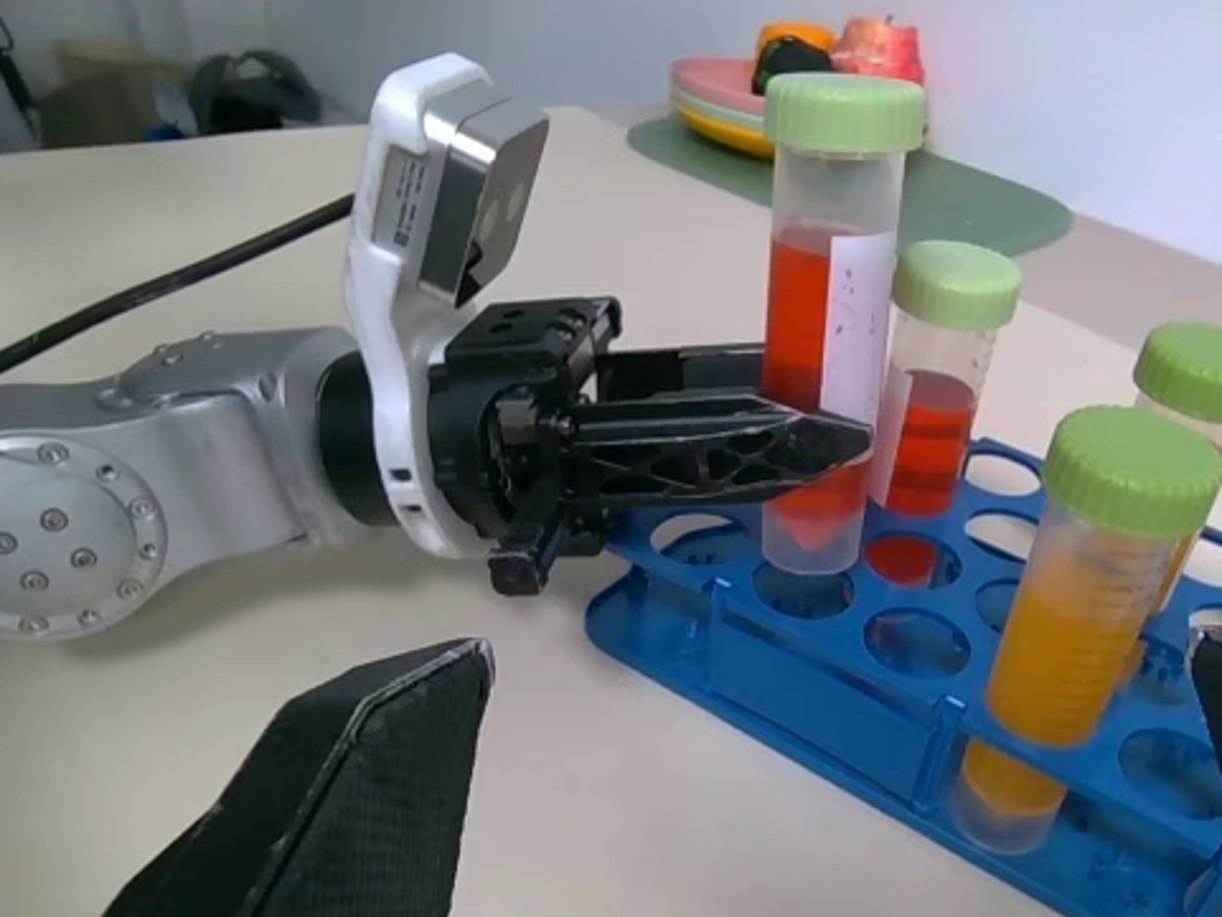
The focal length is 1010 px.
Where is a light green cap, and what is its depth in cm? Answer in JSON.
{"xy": [1136, 473], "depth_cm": 19.3}
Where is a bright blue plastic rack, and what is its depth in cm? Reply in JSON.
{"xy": [854, 671], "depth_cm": 25.9}
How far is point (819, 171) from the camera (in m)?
0.214
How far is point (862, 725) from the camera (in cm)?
27.4
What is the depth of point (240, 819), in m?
0.066
